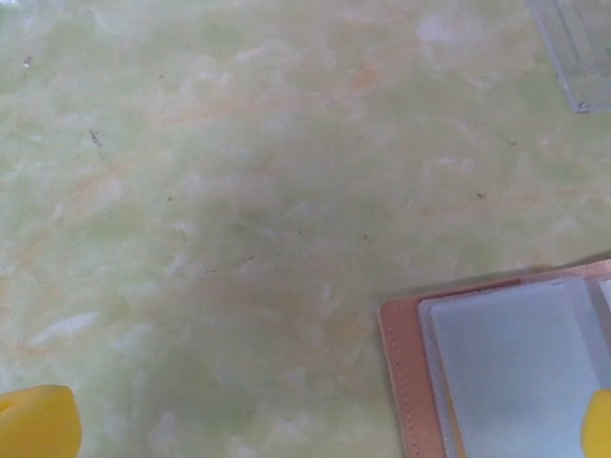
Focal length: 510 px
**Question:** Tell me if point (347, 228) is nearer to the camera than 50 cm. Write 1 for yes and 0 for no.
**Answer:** 1

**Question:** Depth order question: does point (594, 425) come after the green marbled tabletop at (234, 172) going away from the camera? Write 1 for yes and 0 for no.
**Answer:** 0

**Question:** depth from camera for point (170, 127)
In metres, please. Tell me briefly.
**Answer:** The range from the camera to point (170, 127) is 0.244 m.

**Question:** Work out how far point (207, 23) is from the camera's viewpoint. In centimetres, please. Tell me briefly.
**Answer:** In this image, the depth of point (207, 23) is roughly 26.1 cm.

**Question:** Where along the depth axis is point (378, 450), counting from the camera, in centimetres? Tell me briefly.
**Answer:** In camera coordinates, point (378, 450) has a depth of 19.1 cm.

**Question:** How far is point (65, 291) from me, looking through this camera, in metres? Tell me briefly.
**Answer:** From where the picture was taken, point (65, 291) is about 0.223 m away.

